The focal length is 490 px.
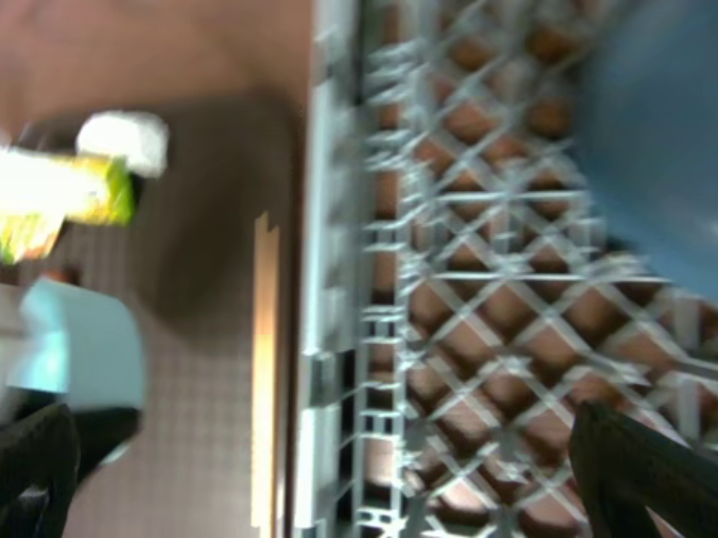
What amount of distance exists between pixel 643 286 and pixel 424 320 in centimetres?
14.1

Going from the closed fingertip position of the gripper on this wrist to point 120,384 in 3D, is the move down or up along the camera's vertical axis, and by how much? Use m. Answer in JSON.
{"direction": "down", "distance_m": 0.028}

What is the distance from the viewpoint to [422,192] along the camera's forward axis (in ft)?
1.162

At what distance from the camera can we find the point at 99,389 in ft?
0.791

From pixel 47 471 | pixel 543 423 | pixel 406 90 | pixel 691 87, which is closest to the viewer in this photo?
pixel 47 471

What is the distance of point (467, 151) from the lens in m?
0.352

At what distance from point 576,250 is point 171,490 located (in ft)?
1.181

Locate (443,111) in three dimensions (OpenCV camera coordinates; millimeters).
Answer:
(61, -115, 356)

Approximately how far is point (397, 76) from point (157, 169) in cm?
21.5

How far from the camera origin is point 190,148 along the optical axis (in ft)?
1.351

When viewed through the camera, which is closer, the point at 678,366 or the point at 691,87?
the point at 691,87

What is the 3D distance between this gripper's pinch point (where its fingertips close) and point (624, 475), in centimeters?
5.1

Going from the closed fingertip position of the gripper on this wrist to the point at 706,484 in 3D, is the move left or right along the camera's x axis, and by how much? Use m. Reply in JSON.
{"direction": "right", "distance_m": 0.053}

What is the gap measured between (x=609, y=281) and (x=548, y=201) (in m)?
0.065

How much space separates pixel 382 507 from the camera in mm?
343

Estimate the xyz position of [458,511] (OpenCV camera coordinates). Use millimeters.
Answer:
(68, 168, 339)

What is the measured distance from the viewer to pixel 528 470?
1.075 ft

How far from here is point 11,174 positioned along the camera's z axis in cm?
38.8

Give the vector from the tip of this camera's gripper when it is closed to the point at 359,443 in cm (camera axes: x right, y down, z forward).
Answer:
(0.6, 8.9, 25.1)

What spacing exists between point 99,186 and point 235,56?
161 mm

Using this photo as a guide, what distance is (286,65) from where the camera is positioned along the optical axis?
1.314 ft

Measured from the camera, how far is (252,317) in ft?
1.264

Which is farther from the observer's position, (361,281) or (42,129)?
(42,129)

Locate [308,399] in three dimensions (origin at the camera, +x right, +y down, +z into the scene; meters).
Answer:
(-0.028, 0.073, 0.270)

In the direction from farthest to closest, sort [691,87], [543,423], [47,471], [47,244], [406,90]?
[47,244], [406,90], [543,423], [691,87], [47,471]

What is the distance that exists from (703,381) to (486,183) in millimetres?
179
